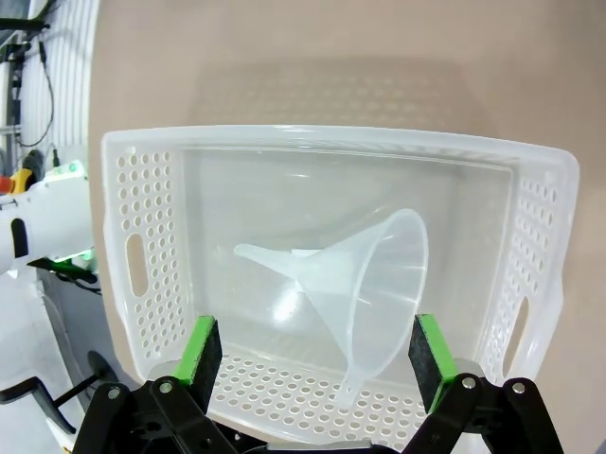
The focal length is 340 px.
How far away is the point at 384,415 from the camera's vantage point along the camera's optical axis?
0.234 m

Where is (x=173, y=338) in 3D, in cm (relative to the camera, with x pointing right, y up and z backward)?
(-12.5, -10.3, -30.1)

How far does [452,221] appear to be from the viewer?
0.217m

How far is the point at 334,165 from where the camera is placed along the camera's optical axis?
0.776 ft

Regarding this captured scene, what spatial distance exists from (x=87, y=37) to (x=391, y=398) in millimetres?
712

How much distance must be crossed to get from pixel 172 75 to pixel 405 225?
0.229 m

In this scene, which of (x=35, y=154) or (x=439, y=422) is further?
(x=35, y=154)

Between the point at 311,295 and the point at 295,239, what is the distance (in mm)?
44

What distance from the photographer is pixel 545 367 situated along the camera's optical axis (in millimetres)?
213

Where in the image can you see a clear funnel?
[365, 285]

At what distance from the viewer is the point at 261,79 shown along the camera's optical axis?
23.8 cm

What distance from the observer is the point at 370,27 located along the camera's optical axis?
20.2 cm

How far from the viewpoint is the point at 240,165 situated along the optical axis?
26.2cm

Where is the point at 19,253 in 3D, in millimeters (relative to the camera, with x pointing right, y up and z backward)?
(-412, -34, -372)

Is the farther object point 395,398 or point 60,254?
point 60,254

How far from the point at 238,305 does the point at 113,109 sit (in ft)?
0.770

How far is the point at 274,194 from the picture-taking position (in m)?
0.258

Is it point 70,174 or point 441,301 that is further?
point 70,174
